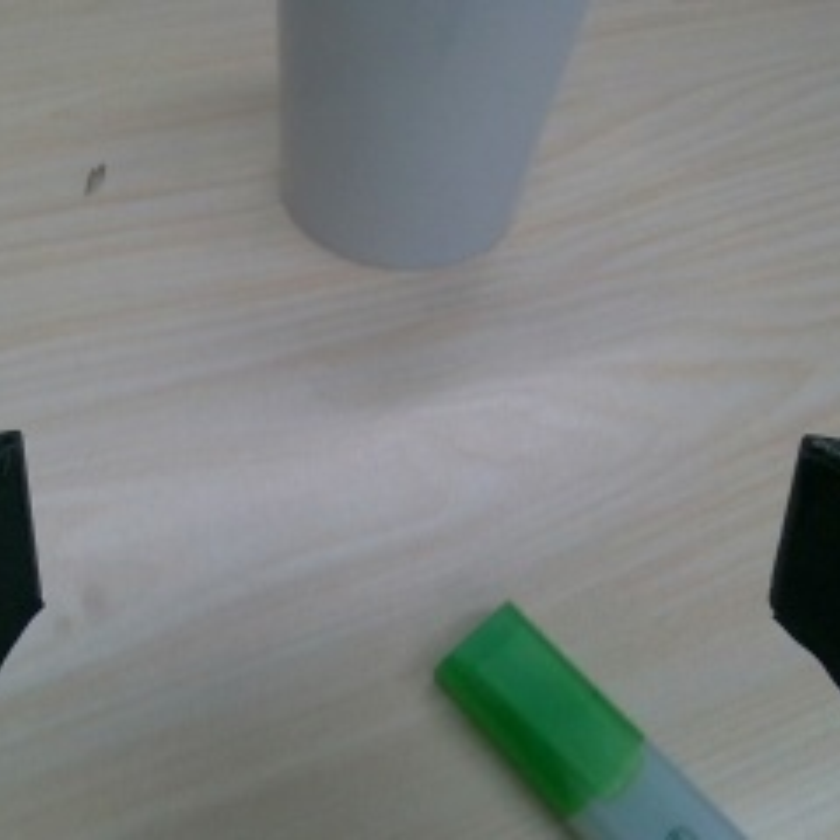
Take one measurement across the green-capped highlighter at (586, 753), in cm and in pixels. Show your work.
True size ≈ 2.3 cm
Edge pixels: (542, 798), (624, 716)
Size in the image = sqrt((624 - 542)^2 + (798 - 716)^2) = 116 px
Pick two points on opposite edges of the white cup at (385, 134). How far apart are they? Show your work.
True size ≈ 7.3 cm
Edge pixels: (285, 134), (537, 134)
Size in the image = 537 - 285 = 252 px
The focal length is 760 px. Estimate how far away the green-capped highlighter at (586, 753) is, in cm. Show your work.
Depth = focal length * true size / size in the image = 760 * 2.3 / 116 = 15.1 cm
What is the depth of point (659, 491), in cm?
20.2
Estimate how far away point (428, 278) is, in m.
0.24
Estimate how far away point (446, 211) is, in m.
0.23
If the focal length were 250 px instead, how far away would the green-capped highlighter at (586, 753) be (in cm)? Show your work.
Depth = focal length * true size / size in the image = 250 * 2.3 / 116 = 5.0 cm
